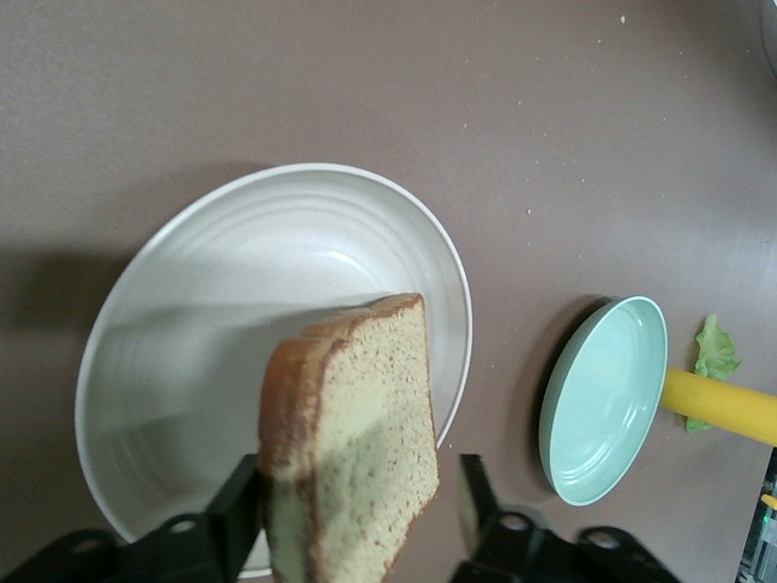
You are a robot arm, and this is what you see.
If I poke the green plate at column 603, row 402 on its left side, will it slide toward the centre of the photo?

no

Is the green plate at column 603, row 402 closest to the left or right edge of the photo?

right

